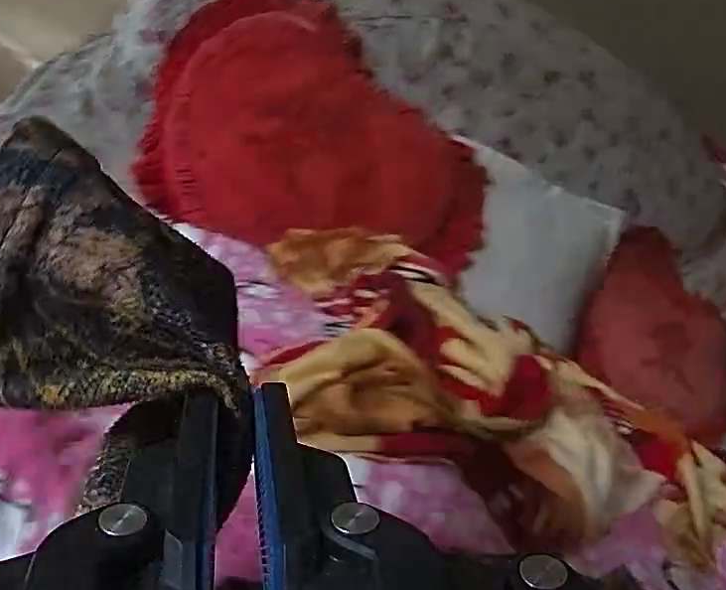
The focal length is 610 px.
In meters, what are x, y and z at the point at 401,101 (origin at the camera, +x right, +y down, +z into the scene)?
(0.059, -0.259, 0.804)

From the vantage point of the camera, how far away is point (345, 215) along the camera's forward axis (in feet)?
2.35

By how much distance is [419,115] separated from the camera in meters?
0.81

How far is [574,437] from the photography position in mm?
515

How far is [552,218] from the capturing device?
2.916 ft

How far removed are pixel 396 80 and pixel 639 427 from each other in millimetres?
565

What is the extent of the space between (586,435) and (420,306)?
198 mm

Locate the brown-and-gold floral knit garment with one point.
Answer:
(78, 293)

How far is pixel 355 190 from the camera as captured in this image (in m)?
0.73

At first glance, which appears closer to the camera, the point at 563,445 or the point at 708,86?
the point at 563,445

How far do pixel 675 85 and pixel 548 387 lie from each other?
105.2 centimetres

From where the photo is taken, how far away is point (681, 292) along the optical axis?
3.473ft

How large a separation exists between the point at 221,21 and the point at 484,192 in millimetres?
427

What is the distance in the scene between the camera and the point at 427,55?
84.6cm

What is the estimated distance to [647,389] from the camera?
3.050 feet

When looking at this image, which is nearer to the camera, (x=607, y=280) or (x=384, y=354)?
(x=384, y=354)

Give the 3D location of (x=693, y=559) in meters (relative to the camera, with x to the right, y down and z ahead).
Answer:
(0.370, 0.280, 0.546)

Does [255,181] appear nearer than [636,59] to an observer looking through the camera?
Yes
